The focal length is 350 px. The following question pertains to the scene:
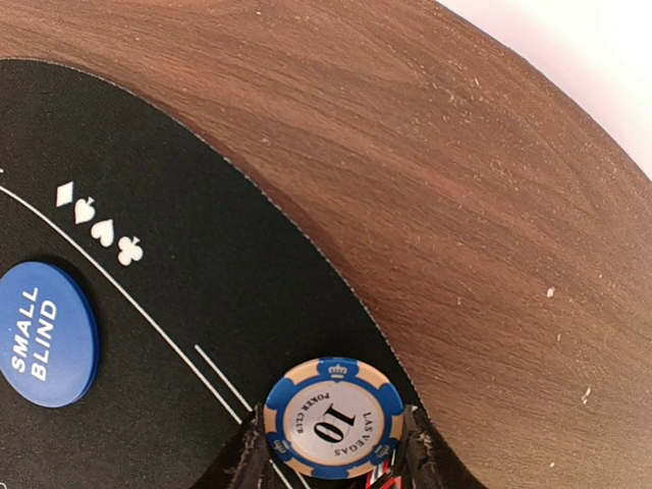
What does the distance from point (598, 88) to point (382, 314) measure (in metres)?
0.156

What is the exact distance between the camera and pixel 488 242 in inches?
4.58

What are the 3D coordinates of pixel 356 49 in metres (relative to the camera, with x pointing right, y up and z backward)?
(0.009, 0.072, -0.116)

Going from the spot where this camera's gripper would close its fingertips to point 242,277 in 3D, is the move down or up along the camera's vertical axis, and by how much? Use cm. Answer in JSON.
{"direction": "up", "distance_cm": 4.4}

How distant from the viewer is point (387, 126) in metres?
0.114

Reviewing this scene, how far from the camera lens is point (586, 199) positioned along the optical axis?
129 mm

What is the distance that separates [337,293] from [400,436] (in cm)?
4.5

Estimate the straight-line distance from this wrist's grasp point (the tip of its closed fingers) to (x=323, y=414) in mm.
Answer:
12

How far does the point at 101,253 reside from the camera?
9.1 centimetres

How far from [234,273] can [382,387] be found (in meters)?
0.053

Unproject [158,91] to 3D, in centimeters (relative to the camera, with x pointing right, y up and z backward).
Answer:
(-6.0, 5.2, -10.2)

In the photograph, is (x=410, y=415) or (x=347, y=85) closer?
(x=410, y=415)

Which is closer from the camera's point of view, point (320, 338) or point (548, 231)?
point (320, 338)

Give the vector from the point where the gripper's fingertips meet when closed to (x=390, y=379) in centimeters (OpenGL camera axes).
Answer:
(1.7, 1.1, -1.0)

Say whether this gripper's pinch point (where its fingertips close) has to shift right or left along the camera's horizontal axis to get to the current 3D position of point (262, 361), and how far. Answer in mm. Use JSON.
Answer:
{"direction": "left", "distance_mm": 22}

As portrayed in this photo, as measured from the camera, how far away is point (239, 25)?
10.9 cm

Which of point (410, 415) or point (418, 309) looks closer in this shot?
point (410, 415)

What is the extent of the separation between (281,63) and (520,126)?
10.0cm

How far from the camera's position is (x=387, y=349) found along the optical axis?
0.103 meters

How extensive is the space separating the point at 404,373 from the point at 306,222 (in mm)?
57

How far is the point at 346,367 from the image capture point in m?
0.088

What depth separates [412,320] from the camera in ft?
0.355

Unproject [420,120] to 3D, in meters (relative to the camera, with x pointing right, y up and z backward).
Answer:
(0.032, 0.044, -0.117)

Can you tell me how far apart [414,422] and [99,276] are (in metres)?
0.101

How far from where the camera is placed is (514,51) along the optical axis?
0.439 ft
